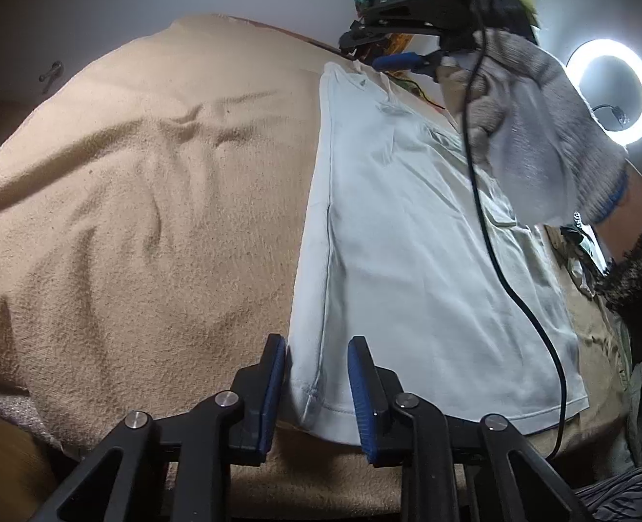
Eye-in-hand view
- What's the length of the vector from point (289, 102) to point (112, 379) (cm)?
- Approx. 26.7 centimeters
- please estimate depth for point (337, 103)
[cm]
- Approx. 28.7 centimeters
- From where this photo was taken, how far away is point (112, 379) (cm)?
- Approx. 9.3 centimeters
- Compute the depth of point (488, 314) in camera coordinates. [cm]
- Approx. 21.3 centimeters
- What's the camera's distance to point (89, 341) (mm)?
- Approx. 94 millimeters
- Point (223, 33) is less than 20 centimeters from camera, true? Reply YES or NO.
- NO
